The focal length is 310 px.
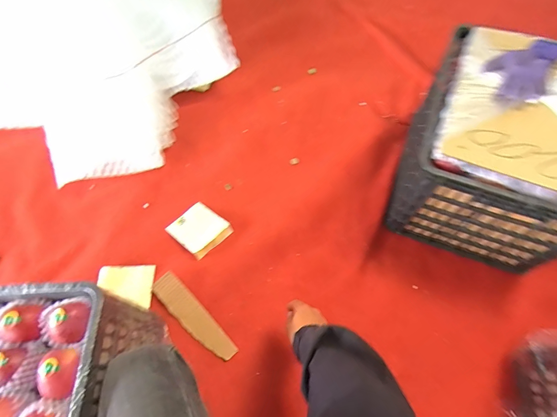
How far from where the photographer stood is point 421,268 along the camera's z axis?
0.811 meters

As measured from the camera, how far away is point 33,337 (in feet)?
1.673

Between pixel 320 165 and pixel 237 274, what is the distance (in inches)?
16.41

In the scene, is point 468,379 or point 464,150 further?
point 468,379

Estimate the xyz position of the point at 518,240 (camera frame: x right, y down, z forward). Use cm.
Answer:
(53.8, 7.2, 70.3)

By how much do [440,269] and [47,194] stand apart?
3.648ft

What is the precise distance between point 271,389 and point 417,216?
1.752 feet

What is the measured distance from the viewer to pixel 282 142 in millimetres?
1014

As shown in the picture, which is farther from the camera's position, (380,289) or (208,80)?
(208,80)

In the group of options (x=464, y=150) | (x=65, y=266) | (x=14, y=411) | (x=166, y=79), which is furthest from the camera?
(x=166, y=79)

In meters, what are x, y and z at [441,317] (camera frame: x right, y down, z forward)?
(0.391, 0.262, 0.752)

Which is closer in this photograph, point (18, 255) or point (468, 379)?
point (468, 379)

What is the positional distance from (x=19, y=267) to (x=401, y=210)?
3.319ft

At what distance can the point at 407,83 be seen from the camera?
3.654 feet

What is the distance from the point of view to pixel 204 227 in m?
0.852

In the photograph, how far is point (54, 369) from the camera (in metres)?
0.471

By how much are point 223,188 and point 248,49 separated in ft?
1.778

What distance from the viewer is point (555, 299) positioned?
0.763m

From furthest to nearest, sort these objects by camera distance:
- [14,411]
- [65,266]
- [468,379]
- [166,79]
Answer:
[166,79]
[65,266]
[468,379]
[14,411]

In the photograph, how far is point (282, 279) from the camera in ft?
2.653

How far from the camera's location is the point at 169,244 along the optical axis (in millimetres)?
849

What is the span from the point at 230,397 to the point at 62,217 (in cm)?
67.2

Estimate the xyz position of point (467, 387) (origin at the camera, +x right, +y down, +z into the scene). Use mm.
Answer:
(404, 384, 670)
